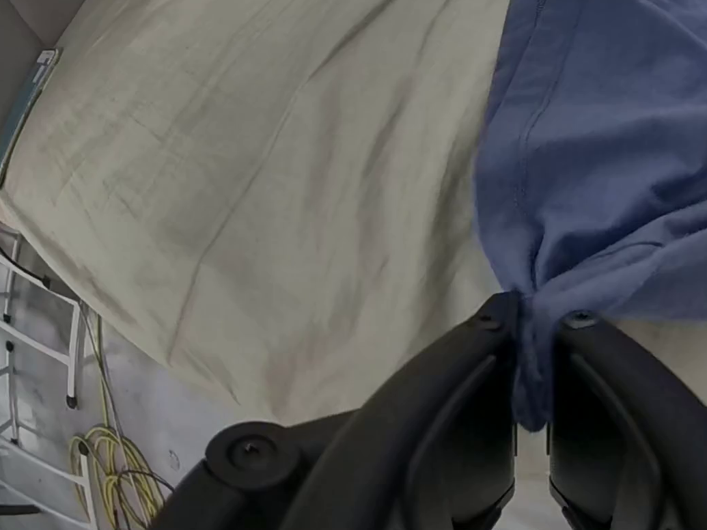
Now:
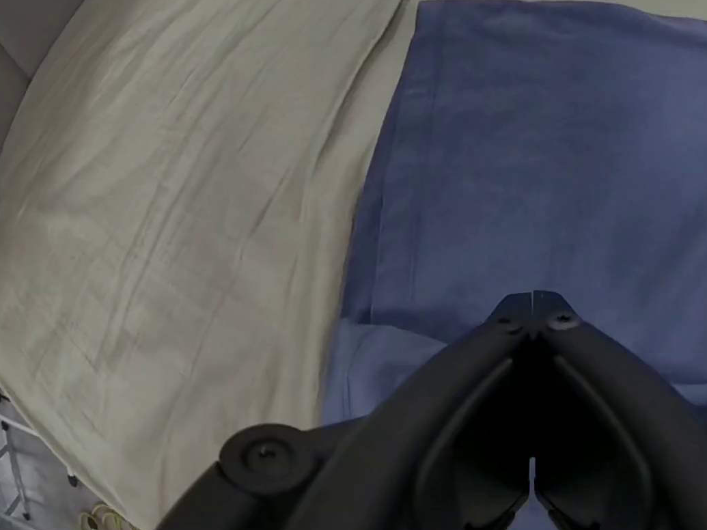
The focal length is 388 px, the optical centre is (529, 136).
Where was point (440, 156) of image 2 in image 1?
out of view
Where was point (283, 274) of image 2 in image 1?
[435, 20]
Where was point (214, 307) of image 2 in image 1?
[347, 51]
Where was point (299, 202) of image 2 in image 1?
out of view
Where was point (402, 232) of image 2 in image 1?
out of view
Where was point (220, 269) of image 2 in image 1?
[360, 23]
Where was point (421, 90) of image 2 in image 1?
out of view
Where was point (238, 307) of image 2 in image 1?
[377, 48]
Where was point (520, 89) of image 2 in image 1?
out of view
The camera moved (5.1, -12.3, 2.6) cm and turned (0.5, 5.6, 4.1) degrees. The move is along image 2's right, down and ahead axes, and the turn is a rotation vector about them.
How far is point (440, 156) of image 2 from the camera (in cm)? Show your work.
In image 1: out of view, so can't triangulate
Depth ≈ 19.9 cm
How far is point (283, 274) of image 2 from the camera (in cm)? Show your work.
In image 1: (435, 20)
Lens distortion: too large to triangulate
Depth ≈ 16.1 cm
